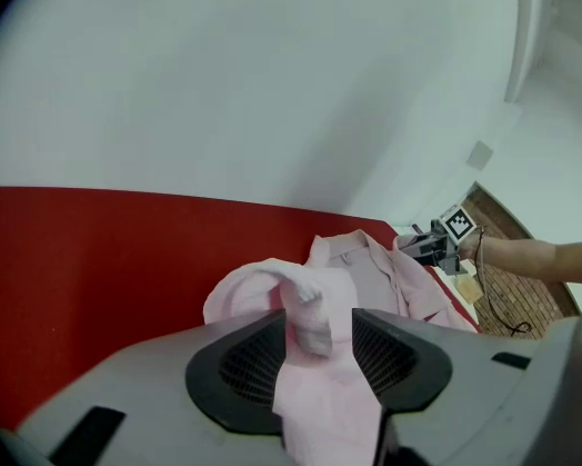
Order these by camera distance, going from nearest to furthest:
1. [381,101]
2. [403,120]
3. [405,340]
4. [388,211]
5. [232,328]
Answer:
[405,340], [232,328], [381,101], [403,120], [388,211]

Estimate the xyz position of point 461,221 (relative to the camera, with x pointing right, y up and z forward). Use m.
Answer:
(0.366, 0.022, 0.253)

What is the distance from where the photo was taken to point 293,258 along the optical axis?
23.8cm

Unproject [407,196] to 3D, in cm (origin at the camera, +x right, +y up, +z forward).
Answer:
(53.8, 17.3, 65.9)

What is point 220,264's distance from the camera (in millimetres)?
176

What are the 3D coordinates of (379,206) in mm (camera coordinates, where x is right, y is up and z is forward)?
(329, 101, 569)

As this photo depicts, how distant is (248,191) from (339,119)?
195 mm

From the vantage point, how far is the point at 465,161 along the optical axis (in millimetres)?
821

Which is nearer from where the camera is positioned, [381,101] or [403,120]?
[381,101]

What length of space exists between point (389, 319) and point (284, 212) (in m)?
0.263

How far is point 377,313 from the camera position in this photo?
0.094 m

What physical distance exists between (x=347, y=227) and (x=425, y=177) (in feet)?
1.921

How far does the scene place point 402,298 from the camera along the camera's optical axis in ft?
0.887

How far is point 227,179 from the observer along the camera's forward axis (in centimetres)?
23.8

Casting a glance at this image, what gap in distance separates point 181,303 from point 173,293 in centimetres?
1.1

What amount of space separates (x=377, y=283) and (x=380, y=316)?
222mm

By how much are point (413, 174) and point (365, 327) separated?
2.218 feet

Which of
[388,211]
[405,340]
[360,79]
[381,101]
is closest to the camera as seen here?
[405,340]

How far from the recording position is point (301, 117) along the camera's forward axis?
0.215m

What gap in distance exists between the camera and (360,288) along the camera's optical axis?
24.7cm

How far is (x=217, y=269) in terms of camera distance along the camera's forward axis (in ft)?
0.554

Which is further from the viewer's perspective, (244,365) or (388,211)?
(388,211)

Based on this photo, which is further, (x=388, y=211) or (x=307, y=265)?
(x=388, y=211)
